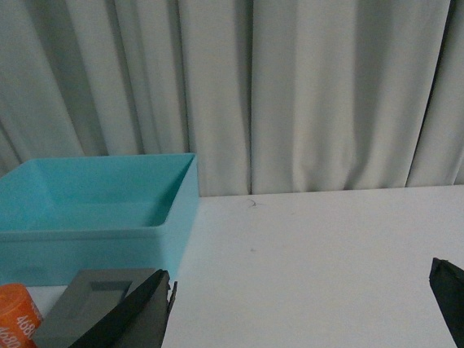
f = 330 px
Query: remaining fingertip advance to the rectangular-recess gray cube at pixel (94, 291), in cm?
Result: 18.6 cm
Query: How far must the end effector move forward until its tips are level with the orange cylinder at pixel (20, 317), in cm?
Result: 15.3 cm
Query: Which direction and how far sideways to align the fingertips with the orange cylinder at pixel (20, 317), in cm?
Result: Left by 26.1 cm
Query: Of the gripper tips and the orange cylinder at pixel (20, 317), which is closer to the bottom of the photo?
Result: The orange cylinder at pixel (20, 317)
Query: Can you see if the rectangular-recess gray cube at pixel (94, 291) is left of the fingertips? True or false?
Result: True
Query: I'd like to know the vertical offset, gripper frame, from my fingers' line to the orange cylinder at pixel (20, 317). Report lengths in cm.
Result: Down by 20.6 cm
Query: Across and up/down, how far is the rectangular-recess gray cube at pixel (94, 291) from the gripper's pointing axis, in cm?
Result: Left by 19.6 cm, down by 20.2 cm
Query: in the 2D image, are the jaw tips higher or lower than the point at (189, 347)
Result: Higher
